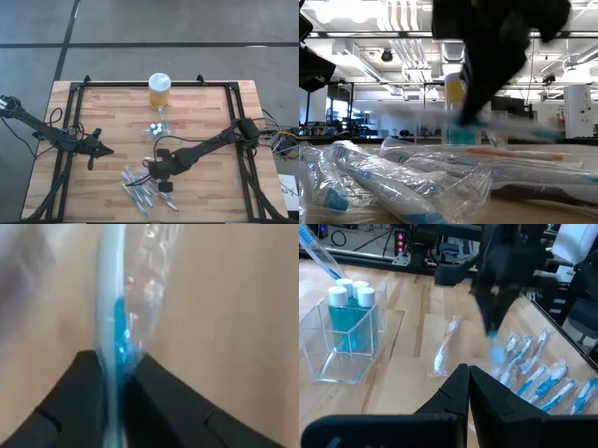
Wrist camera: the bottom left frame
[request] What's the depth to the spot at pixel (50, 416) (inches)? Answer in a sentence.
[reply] The camera sees the spot at pixel (50, 416) at a depth of 2.9 inches.
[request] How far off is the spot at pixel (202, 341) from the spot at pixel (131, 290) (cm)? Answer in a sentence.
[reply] The vector from the spot at pixel (131, 290) to the spot at pixel (202, 341) has a length of 2.6 centimeters.
